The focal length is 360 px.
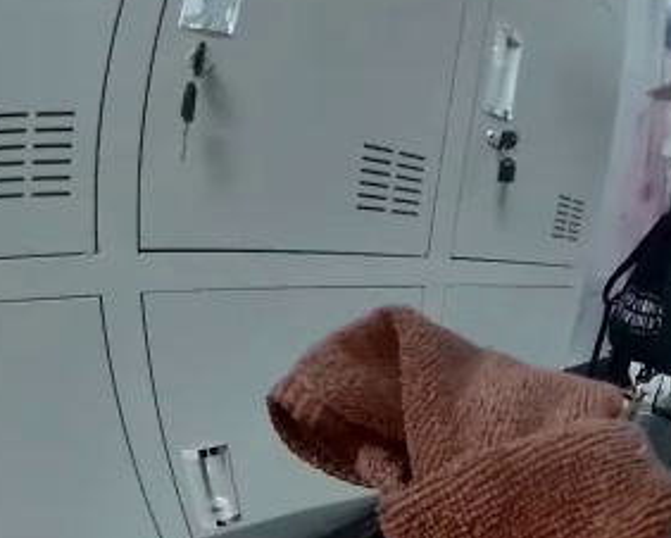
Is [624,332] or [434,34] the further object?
[624,332]

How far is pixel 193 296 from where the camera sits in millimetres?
298

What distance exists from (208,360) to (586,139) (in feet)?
1.77

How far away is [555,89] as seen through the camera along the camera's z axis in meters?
0.39

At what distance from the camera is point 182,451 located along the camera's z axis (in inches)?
12.15

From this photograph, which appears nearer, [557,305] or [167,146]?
[167,146]

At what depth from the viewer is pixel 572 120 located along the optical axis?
1.328ft

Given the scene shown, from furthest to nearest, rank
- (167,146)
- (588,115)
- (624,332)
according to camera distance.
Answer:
(624,332)
(588,115)
(167,146)

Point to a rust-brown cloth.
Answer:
(488, 501)

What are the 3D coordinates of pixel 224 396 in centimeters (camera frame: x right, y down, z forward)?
(-10.3, 11.0, 31.7)

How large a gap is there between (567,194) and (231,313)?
44.0 cm

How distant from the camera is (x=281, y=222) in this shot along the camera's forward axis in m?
0.31

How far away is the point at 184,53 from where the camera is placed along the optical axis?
268 mm

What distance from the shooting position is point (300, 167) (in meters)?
0.31

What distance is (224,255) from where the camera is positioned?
0.30 m

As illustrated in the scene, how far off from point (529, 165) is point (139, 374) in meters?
0.46

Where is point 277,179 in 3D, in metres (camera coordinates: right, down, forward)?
(-0.049, -0.073, 0.307)

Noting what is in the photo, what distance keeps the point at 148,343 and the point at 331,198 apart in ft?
0.64
